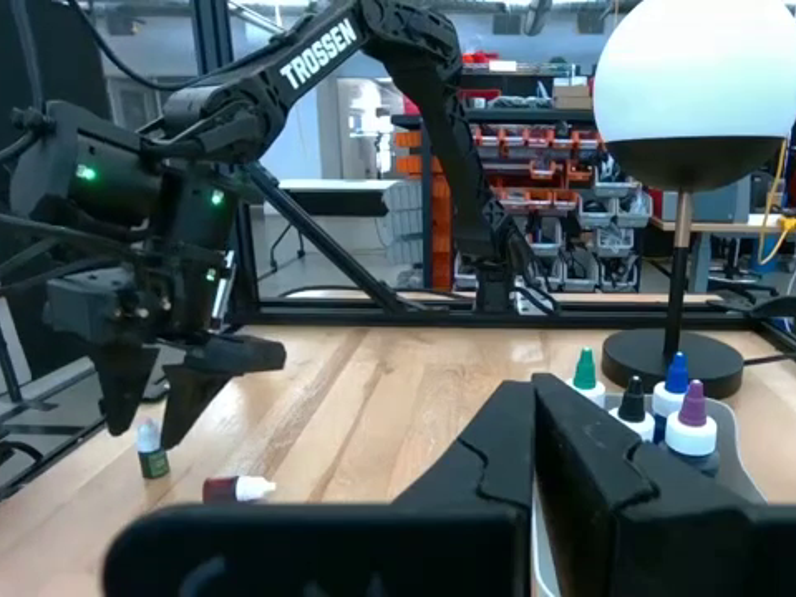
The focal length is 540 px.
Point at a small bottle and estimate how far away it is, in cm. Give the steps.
Location: (692, 428)
Edge pixels: (666, 430), (716, 427)
Apparent span = √((716 - 666)² + (430 - 427)²) = 50 px
Physical span ≈ 2.8 cm
Distance = focal length · physical span / apparent span = 540 · 2.8 / 50 = 30.2 cm
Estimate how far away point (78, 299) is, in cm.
34.1
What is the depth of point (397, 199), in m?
2.62
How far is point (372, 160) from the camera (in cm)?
468.3
